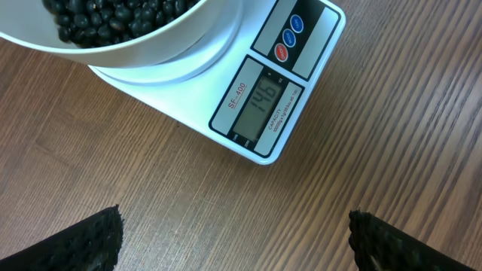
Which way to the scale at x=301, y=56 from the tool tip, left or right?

Right, as far as I can tell.

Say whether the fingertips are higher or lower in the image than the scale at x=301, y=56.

In the image, the fingertips appear lower than the scale at x=301, y=56.

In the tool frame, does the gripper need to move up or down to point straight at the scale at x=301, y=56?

Move up.

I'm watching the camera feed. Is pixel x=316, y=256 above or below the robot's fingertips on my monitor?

In the camera image, pixel x=316, y=256 is below the robot's fingertips.

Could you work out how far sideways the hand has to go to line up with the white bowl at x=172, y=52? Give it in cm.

4.2 cm left, more or less.

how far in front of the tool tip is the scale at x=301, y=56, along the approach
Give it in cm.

Approx. 14.4 cm.

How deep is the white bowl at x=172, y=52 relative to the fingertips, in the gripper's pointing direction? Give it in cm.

8.8 cm along the approach axis.

